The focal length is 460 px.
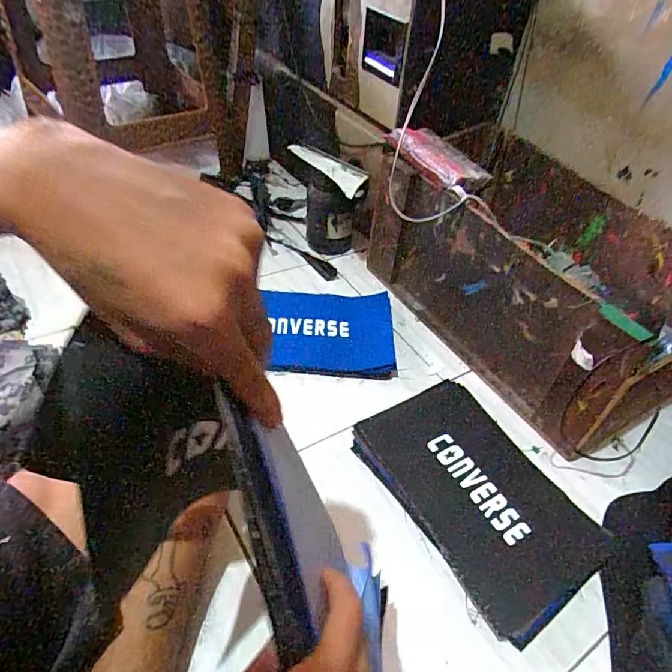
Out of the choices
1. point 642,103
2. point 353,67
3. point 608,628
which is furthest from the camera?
point 353,67

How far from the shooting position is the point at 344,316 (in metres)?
0.861

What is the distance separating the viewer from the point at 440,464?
0.623m

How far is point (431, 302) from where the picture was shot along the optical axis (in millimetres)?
877

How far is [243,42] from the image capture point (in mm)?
1222

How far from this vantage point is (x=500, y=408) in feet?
2.444

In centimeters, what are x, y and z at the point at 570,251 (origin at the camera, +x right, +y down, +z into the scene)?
(48.2, -17.1, 92.3)

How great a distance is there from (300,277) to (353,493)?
1.707 ft

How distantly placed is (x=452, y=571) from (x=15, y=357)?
2.079ft

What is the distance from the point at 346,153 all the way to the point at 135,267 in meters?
0.965

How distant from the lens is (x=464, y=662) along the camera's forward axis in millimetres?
467

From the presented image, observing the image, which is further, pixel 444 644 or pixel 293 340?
pixel 293 340

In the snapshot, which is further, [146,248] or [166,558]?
[166,558]

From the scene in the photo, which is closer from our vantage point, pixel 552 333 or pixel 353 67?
pixel 552 333

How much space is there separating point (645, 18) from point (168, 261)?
3.171 feet

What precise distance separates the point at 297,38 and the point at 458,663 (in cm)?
121.4

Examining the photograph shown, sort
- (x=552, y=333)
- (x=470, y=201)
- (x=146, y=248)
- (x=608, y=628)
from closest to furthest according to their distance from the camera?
1. (x=146, y=248)
2. (x=608, y=628)
3. (x=552, y=333)
4. (x=470, y=201)

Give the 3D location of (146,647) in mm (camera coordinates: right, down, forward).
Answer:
(-173, 286, 411)

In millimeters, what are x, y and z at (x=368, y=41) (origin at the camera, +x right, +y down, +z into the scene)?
(70, -576, 962)

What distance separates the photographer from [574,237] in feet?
3.003

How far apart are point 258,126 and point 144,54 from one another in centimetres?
32.4

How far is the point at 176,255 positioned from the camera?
20.7 cm

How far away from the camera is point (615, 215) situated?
84.8 cm
